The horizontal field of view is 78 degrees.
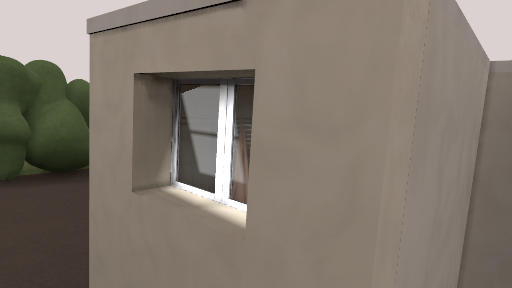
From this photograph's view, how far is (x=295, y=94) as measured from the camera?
114.9cm

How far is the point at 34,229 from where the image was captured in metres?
4.341

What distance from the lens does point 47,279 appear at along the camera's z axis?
319.7cm

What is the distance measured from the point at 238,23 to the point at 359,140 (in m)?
0.702

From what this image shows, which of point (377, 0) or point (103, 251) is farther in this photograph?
point (103, 251)

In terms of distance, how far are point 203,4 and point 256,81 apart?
467 mm

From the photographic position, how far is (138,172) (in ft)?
6.469

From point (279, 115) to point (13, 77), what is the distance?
281.32 inches

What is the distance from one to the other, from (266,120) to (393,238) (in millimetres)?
630

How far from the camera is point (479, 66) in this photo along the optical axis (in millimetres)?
2293

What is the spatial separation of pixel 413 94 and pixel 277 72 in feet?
1.586

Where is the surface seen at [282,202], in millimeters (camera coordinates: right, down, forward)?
(101, 223, 1211)

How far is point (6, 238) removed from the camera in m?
4.025

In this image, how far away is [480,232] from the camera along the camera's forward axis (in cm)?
290.3

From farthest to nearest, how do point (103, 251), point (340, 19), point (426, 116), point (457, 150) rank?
point (103, 251), point (457, 150), point (426, 116), point (340, 19)

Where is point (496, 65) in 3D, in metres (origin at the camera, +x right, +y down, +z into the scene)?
(2.098, -0.685, 2.766)

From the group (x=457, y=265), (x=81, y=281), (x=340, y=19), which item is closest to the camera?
(x=340, y=19)

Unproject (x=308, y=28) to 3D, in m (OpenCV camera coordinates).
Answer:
(0.182, -0.401, 1.101)

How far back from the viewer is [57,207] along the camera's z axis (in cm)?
523.5

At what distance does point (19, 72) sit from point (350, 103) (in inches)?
292.34

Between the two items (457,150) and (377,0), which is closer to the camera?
(377,0)

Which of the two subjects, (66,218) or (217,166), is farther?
(66,218)

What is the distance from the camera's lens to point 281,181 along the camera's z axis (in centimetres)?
120.9
